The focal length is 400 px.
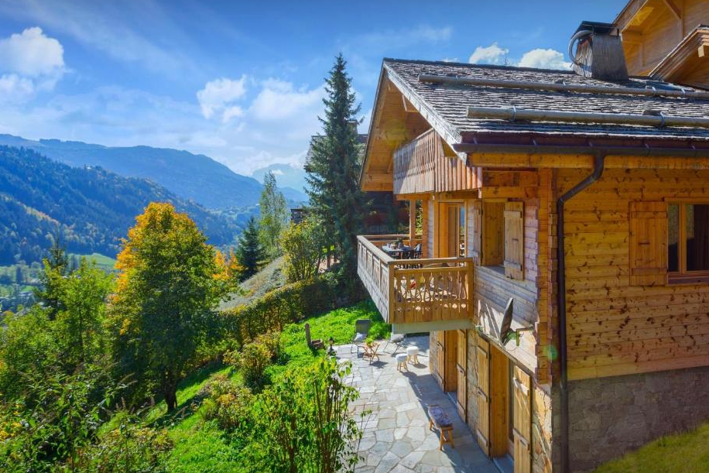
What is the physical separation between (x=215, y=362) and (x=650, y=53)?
75.9 feet

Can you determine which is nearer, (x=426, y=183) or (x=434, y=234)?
(x=426, y=183)

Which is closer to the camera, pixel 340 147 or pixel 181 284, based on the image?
pixel 181 284

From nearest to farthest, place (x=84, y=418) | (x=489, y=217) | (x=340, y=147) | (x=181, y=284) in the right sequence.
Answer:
(x=84, y=418) < (x=489, y=217) < (x=181, y=284) < (x=340, y=147)

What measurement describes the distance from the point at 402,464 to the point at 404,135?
9430mm

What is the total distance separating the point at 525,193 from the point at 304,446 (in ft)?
16.4

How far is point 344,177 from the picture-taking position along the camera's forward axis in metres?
24.4

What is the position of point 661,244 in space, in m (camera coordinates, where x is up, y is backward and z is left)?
(-0.13, -6.27, -4.89)

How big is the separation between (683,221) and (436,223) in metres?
5.64

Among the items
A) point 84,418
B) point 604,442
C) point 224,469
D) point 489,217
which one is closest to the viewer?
point 84,418

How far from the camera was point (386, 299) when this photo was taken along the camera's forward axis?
8.77m

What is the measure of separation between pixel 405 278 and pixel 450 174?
2330 mm

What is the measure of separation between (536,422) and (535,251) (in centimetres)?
285

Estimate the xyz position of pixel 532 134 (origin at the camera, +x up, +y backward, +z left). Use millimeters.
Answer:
(1326, -5186, -2322)

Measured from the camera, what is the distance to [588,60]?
1066 centimetres

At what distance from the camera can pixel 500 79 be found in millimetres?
9115

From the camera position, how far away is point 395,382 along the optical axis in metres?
13.0

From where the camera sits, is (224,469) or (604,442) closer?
(604,442)

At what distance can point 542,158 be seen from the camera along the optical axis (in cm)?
528

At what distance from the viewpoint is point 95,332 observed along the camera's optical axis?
18.3 m

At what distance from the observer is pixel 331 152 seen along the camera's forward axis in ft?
80.5

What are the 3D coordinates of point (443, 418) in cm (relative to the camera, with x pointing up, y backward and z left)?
(-431, -929, -210)

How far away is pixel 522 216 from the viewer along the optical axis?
645 cm
